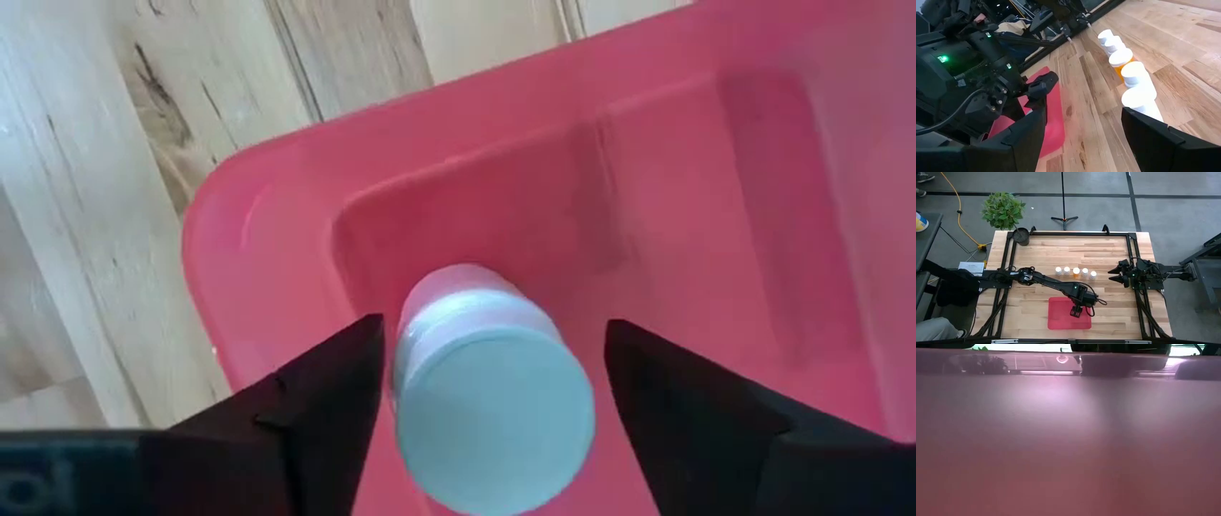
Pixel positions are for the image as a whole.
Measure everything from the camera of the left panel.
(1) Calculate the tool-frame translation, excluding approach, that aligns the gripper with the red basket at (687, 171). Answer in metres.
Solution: Right 0.065 meters; up 0.031 meters.
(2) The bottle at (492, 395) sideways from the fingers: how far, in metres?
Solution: Left 0.005 meters.
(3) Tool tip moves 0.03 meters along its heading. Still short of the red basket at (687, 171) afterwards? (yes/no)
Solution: Yes.
